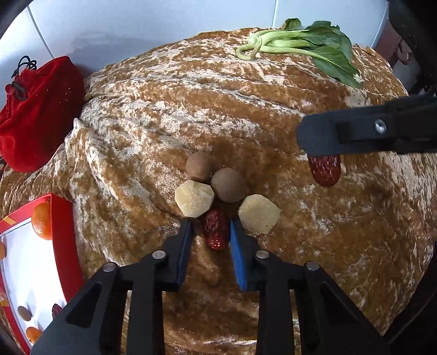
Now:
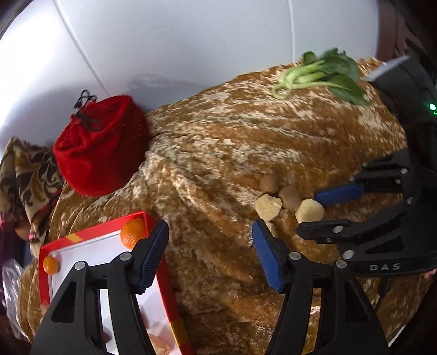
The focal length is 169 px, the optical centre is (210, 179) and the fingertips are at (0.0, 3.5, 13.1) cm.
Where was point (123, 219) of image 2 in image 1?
[35, 203]
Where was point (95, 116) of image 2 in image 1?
[25, 83]
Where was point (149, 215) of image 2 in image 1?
[63, 196]
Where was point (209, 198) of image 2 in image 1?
[121, 180]
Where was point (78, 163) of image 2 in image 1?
[8, 138]
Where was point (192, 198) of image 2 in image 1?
[103, 178]
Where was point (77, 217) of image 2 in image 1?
[13, 196]
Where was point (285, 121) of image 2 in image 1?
[243, 83]
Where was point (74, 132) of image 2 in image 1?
[8, 103]
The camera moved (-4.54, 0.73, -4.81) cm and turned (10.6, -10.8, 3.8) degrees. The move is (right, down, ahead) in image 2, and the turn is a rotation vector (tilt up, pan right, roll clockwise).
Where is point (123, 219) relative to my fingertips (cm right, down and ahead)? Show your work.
Same point in image 1: (35, 203)
Lens distortion: too large to triangulate
Depth ≈ 16.4 cm
Right of the camera ≈ -9.5 cm
Down from the camera ≈ 4.5 cm
From the fingertips = (right, down, depth) - fingertips = (-9.5, 4.5, 16.4) - (0.0, 3.5, 13.1) = (-9.5, 1.0, 3.3) cm
Between the fingers? no
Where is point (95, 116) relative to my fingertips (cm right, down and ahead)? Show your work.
Same point in image 1: (25, 83)
Lens distortion: too large to triangulate
Depth ≈ 18.1 cm
Right of the camera ≈ -15.9 cm
Down from the camera ≈ -8.7 cm
From the fingertips = (right, down, depth) - fingertips = (-15.9, -8.7, 18.1) - (0.0, 3.5, 13.1) = (-15.9, -12.2, 5.0) cm
Between the fingers? no
